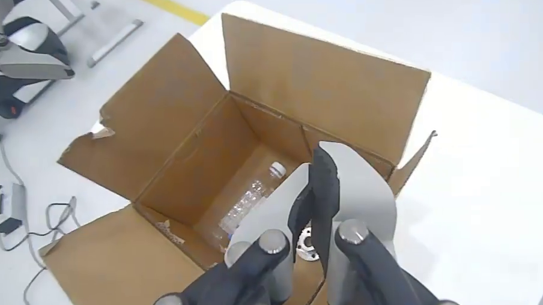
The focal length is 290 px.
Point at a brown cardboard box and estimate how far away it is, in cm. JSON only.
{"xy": [186, 146], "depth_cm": 45.7}
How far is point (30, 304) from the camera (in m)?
1.221
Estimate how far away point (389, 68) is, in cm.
30.0
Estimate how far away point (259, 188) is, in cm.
52.0
